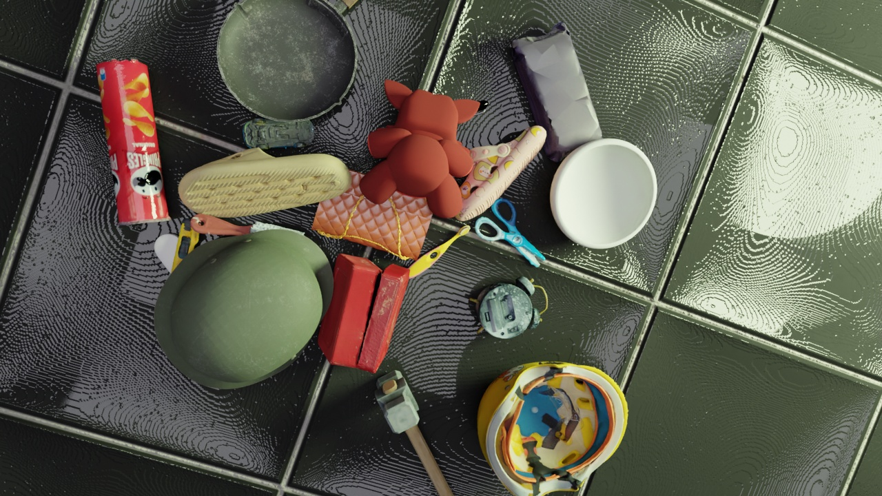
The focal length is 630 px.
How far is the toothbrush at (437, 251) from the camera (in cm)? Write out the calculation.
Opposite edges: (408, 276), (470, 226)
Actual span across the view ≈ 12.9 cm
Span in the image = √((470 - 408)² + (276 - 226)²) = 80 px
Depth = focal length × actual span / span in the image = 630 × 12.9 / 80 = 101.6 cm
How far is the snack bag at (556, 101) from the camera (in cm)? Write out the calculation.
Opposite edges: (522, 37), (561, 159)
Actual span across the view ≈ 20.6 cm
Span in the image = √((561 - 522)² + (159 - 37)²) = 128 px
Depth = focal length × actual span / span in the image = 630 × 20.6 / 128 = 101.4 cm
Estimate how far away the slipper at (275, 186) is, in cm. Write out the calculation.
Opposite edges: (179, 195), (345, 164)
Actual span across the view ≈ 25.0 cm
Span in the image = √((345 - 179)² + (195 - 164)²) = 169 px
Depth = focal length × actual span / span in the image = 630 × 25.0 / 169 = 93.2 cm
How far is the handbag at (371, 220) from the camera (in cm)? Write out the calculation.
Opposite edges: (319, 202), (426, 234)
Actual span across the view ≈ 17.5 cm
Span in the image = √((426 - 319)² + (234 - 202)²) = 112 px
Depth = focal length × actual span / span in the image = 630 × 17.5 / 112 = 98.4 cm
